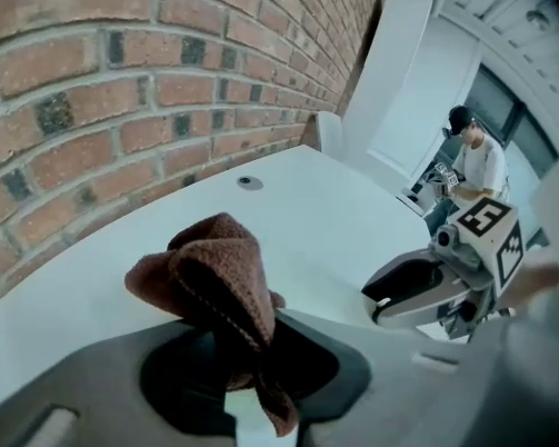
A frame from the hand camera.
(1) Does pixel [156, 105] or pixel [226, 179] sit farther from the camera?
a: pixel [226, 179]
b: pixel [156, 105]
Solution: a
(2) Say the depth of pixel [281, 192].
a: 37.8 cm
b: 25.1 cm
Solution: a
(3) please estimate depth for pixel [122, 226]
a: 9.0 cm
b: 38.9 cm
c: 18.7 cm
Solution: c
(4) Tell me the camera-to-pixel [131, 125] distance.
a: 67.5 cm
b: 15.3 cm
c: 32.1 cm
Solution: b
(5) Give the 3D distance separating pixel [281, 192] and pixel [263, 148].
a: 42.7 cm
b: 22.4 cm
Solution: b
